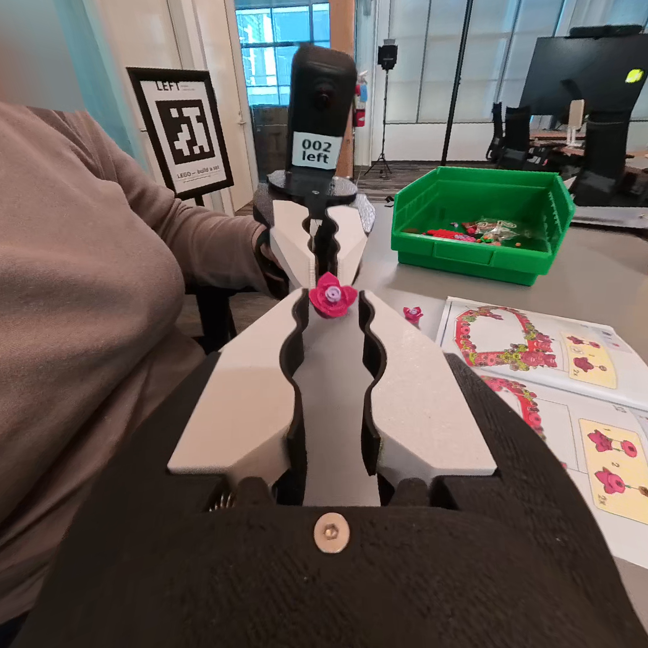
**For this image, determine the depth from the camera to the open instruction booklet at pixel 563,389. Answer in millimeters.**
That's 252 millimeters.

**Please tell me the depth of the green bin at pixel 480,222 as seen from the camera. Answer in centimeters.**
The camera is 56.9 centimeters from the green bin at pixel 480,222.

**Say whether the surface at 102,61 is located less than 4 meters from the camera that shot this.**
yes

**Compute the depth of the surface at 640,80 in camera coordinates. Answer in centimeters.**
I'd say 422.3 centimeters.

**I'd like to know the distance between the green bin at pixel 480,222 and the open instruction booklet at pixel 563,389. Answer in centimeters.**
About 41.3 centimeters, straight-line.

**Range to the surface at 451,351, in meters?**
Roughly 0.286 meters.

